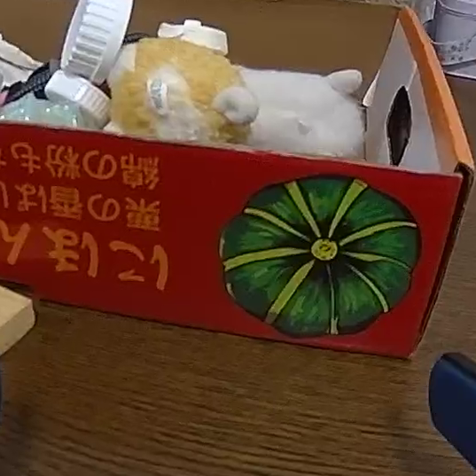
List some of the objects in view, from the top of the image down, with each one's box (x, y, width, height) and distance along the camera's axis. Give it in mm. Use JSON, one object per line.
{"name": "white plastic cap", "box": [158, 19, 70, 36], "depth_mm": 259}
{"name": "plush toy", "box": [107, 37, 151, 107], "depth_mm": 228}
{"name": "plush toy", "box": [238, 67, 127, 92], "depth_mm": 292}
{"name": "white plastic cap", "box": [44, 70, 67, 59], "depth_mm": 253}

